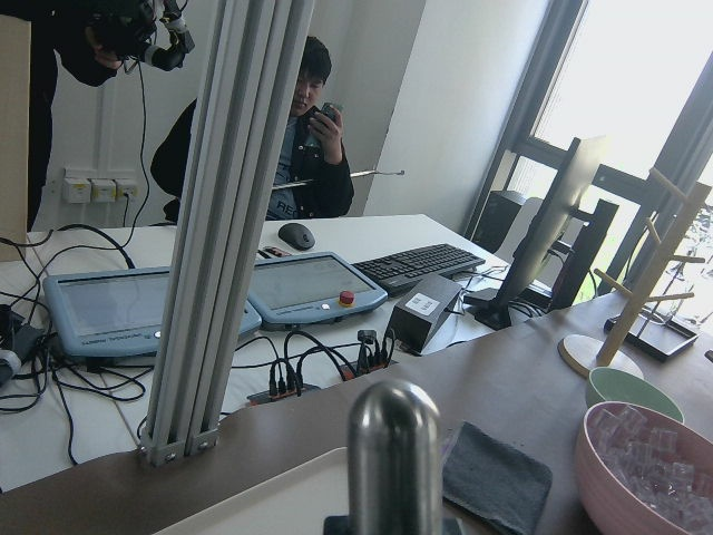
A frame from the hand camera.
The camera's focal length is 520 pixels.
(1) What's the distance from my viewpoint to the spot at pixel [423, 58]?
1. 1.41 meters 2. 2.25 meters 3. 3.59 meters
Solution: 2
(2) What's the distance from my viewpoint to the spot at pixel [651, 515]?
1. 0.26 meters 2. 0.47 meters 3. 0.83 meters 4. 0.15 meters
Solution: 2
(3) What's the distance from my viewpoint to the spot at pixel [408, 278]?
1. 1.21 meters 2. 0.70 meters
Solution: 1
(4) What's the distance from my viewpoint to the spot at pixel [396, 426]?
1. 0.06 meters 2. 0.11 meters
Solution: 2
(5) What's the distance from my viewpoint to the spot at pixel [439, 285]?
1. 0.54 meters 2. 1.12 meters 3. 4.85 meters 4. 2.33 meters
Solution: 2
